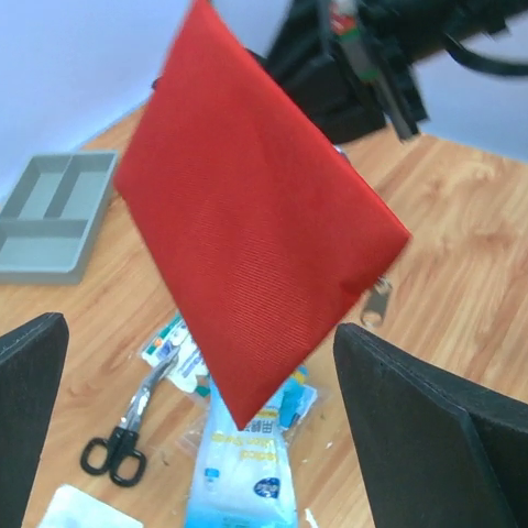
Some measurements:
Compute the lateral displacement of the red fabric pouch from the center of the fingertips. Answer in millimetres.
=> Right: 31 millimeters.
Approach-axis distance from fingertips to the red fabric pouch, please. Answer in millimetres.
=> Approximately 56 millimeters.
